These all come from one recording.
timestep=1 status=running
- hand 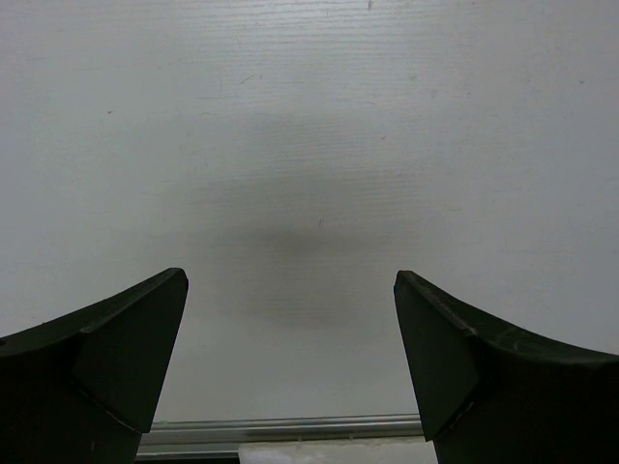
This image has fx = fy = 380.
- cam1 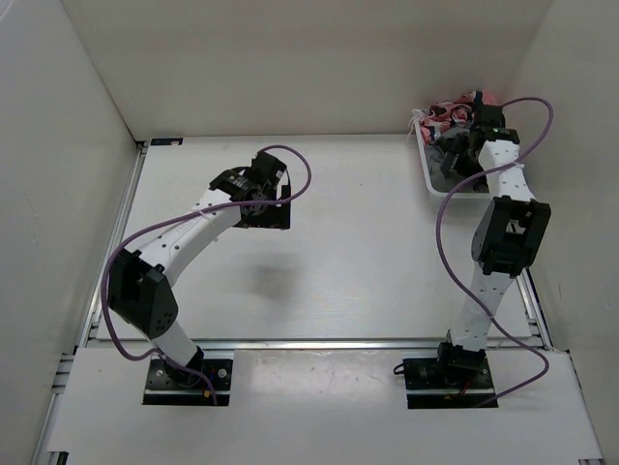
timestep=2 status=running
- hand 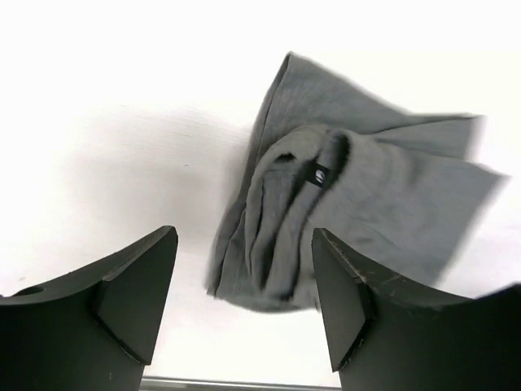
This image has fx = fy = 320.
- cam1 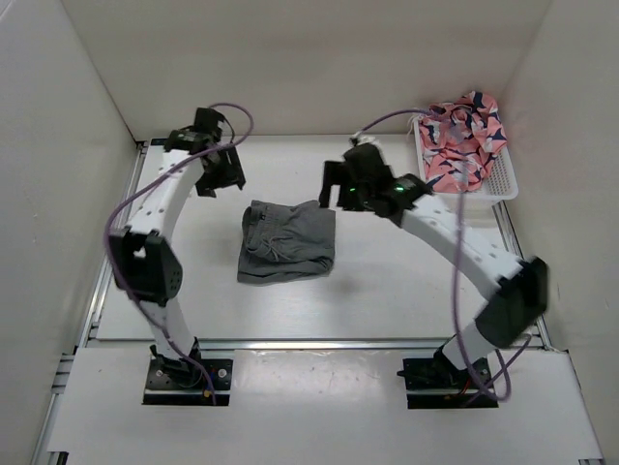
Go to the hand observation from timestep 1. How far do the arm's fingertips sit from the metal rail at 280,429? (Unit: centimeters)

29.1

